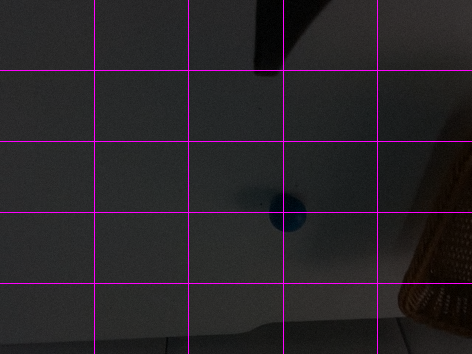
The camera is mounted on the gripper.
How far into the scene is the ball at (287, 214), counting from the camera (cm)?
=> 50.6 centimeters
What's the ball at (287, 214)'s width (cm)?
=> 4.3 centimeters
